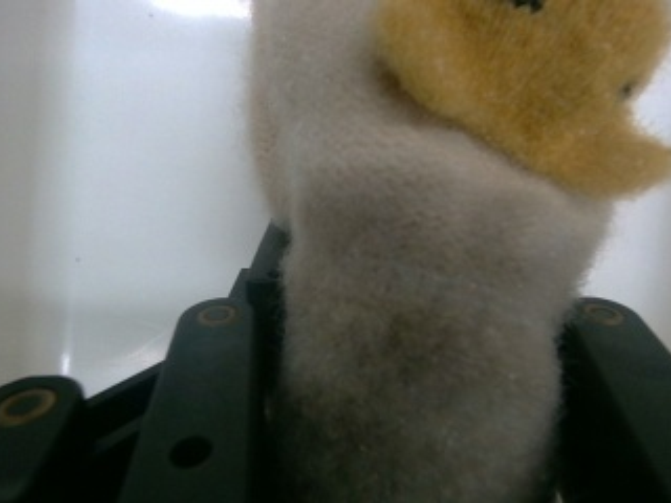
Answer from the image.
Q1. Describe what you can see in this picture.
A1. A fuzzy, pale greyish-cream plush item with an orange-yellow fuzzy part is between the dark fingers of a gripper, above a shiny white surface.

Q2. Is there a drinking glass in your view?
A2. No, there is no drinking glass in view.

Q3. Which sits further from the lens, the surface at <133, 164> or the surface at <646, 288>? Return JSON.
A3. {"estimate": "surface at <646, 288>"}

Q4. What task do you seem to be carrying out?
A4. Grasping a soft, fuzzy item

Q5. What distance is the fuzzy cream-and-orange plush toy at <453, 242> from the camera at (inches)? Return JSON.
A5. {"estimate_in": 2.4}

